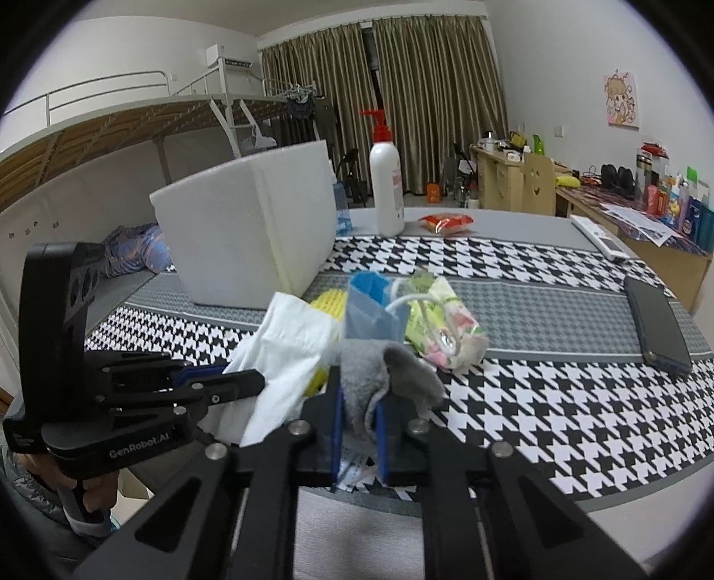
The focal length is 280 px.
Comparing how far the grey cloth at (379, 370) and the spot at (394, 97) are from the camera, the farther is the spot at (394, 97).
Comparing how far the spot at (483, 202) and the spot at (571, 275) are from the camera, the farther is the spot at (483, 202).
Comparing how far the spot at (287, 349) and the spot at (391, 154) are from the camera, the farther is the spot at (391, 154).
Comparing how far the spot at (382, 98) and the spot at (370, 322) are from the camera, the farther is the spot at (382, 98).
The segment joining the spot at (391, 154) and the grey cloth at (379, 370) has a length of 11.3 inches.
Going straight from the spot at (370, 322) to the spot at (287, 349) covers 2.5 inches.
